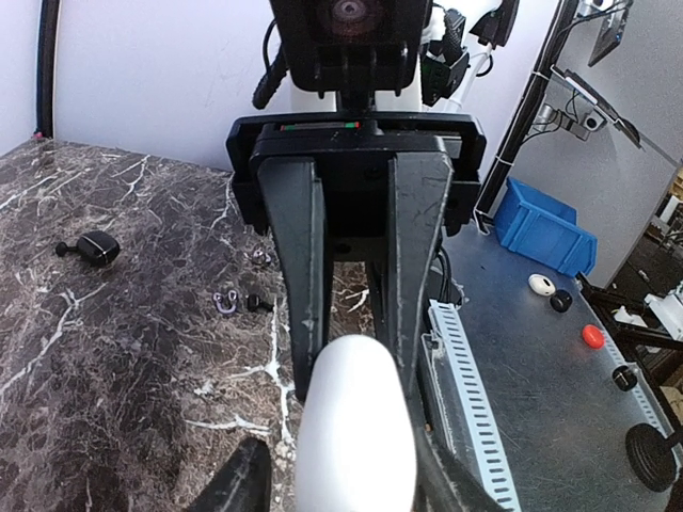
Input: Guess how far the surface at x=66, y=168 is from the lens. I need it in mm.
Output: 511 mm
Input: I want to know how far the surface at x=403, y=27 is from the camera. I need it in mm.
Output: 77 mm
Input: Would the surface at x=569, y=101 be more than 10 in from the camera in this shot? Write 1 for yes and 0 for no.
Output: 1
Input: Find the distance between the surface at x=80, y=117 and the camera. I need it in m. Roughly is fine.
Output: 0.63 m
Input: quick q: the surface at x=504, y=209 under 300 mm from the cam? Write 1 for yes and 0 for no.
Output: 0
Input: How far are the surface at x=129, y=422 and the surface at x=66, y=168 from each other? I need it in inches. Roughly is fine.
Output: 20 in
